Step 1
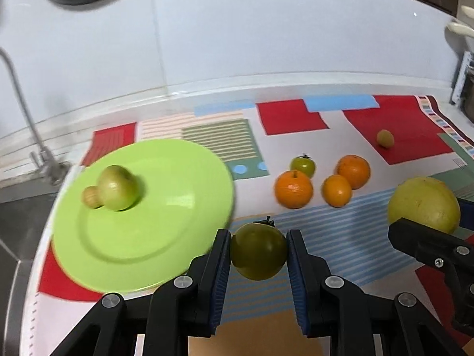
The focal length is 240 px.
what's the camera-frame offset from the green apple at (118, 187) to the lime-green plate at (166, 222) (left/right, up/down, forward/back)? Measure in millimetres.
right 50, down 36, forward 12
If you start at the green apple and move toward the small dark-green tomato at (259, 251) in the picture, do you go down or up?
down
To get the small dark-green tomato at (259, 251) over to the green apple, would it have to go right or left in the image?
left
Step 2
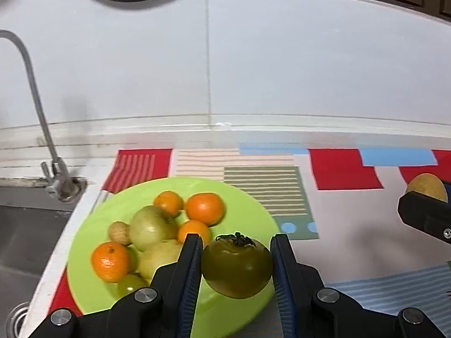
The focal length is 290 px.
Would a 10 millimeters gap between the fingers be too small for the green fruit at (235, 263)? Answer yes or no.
Yes
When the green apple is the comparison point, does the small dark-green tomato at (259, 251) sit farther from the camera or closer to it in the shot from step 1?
closer
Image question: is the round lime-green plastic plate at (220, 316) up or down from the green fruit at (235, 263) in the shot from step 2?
down
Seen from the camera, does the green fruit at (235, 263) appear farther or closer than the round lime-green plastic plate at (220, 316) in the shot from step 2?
closer
